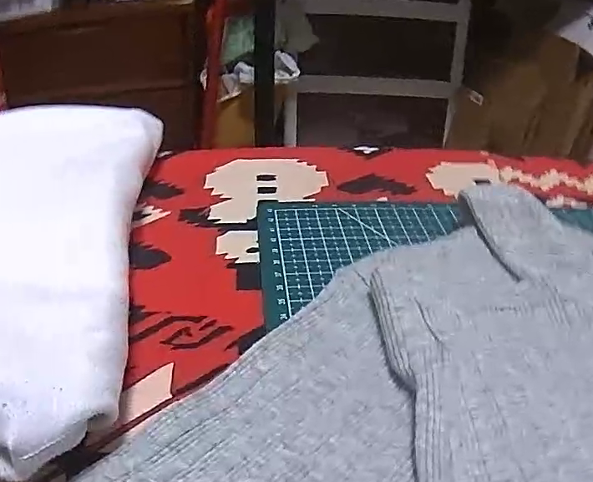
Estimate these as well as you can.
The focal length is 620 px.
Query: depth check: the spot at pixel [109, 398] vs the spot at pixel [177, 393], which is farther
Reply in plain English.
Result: The spot at pixel [177, 393] is the more distant one.
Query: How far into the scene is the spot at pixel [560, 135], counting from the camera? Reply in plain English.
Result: 1334 mm or so.
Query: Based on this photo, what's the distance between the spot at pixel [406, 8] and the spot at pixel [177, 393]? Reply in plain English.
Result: Just about 1509 mm.
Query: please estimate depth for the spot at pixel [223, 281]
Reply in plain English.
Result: Around 269 mm.
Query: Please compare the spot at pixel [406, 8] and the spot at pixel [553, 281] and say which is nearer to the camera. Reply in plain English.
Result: Going with the spot at pixel [553, 281].
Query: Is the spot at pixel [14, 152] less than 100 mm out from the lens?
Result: No.
